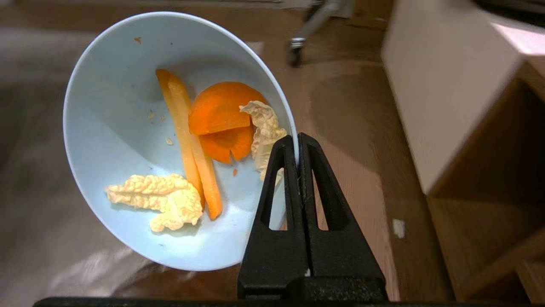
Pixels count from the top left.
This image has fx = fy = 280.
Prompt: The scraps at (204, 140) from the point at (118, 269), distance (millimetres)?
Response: It's about 501 mm.

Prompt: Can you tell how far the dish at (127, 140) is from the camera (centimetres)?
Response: Somewhere near 25.7 cm.

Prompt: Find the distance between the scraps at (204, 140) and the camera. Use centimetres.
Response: Approximately 25.7 cm.

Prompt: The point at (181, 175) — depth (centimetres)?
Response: About 27.1 cm.

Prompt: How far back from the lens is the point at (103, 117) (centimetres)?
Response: Somewhere near 23.6 cm.

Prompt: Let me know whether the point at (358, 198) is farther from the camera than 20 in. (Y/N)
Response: Y

